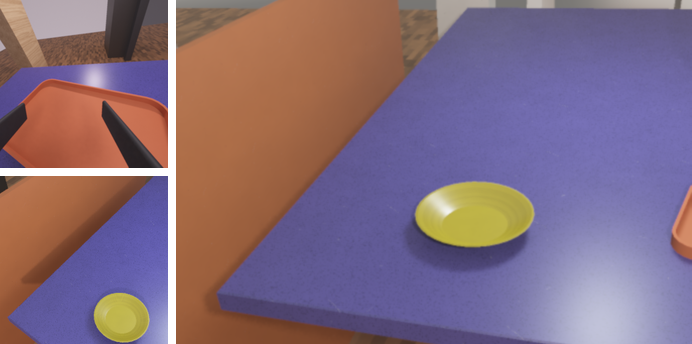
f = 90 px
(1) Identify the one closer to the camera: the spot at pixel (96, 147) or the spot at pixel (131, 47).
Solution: spot at pixel (96, 147)
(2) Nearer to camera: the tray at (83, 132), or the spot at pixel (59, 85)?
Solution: tray at (83, 132)
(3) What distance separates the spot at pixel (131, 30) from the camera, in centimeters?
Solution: 156.8
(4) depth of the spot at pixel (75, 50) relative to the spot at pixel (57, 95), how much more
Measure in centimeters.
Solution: 243.0
